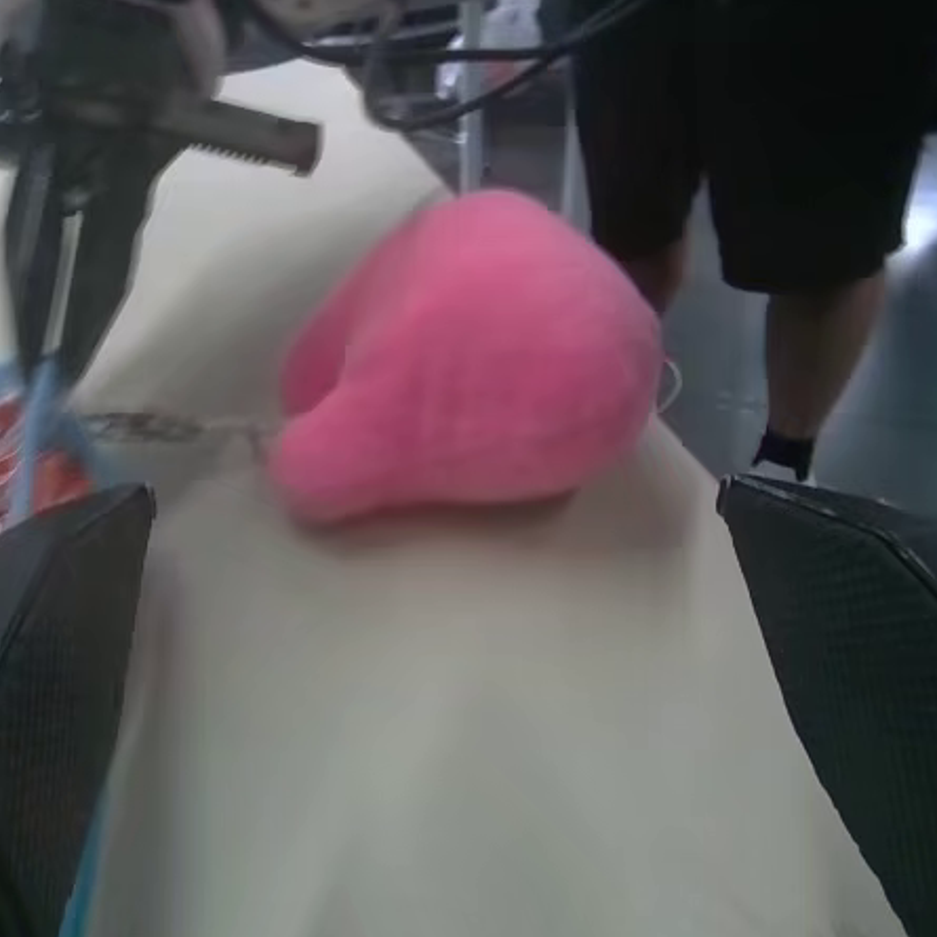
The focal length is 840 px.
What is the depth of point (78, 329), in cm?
21.4
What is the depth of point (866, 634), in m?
0.074
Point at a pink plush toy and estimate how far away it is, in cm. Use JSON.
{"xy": [483, 363], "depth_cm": 17.7}
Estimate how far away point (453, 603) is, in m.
0.180
